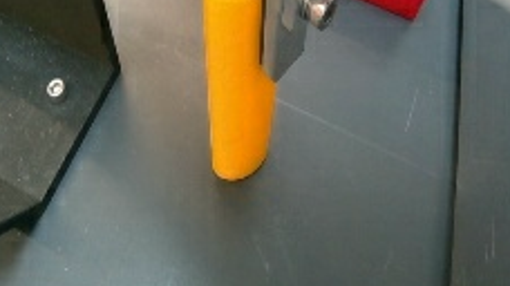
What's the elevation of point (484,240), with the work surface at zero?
It's 0.018 metres up.

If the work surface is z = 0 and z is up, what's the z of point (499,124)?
It's 0.024 metres up.

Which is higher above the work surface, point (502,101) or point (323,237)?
It's point (502,101).

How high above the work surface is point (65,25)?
Its height is 0.025 metres.

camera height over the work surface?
It's 0.185 metres up.

